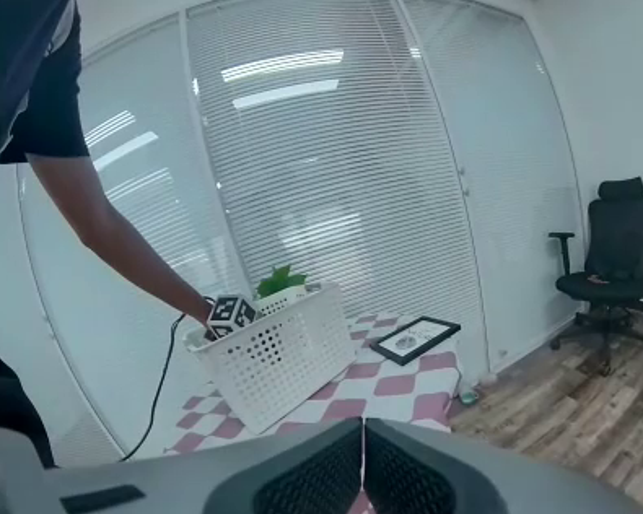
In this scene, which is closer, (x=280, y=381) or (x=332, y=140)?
(x=280, y=381)

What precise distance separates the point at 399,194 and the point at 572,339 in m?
1.574

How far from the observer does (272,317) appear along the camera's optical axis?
1.550 ft

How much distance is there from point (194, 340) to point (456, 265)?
115.1cm

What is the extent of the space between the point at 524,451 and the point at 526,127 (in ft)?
5.884

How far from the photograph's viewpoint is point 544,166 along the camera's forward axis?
3.844 ft

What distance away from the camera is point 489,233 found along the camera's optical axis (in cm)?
113.7

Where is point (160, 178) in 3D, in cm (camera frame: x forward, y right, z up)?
(100.9, -69.7, 35.5)

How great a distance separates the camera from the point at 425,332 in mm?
604

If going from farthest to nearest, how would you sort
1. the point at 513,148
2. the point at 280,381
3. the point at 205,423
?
the point at 513,148 → the point at 205,423 → the point at 280,381

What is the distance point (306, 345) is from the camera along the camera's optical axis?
511mm

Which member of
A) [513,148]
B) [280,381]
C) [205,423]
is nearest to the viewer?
[280,381]

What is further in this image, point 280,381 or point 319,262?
point 319,262

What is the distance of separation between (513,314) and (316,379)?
1.342 m

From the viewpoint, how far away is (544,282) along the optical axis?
3.935ft

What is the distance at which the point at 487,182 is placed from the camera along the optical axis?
3.702ft

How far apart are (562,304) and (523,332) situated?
1.523ft

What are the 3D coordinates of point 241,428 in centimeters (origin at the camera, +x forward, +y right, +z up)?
(46.3, -19.2, -36.8)

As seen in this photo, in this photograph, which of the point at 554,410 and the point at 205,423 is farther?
the point at 554,410

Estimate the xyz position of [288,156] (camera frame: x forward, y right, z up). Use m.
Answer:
(1.048, -0.143, 0.423)

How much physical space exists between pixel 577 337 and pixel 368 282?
157.6 cm

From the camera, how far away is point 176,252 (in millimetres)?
1022

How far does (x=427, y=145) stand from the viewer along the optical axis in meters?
1.096
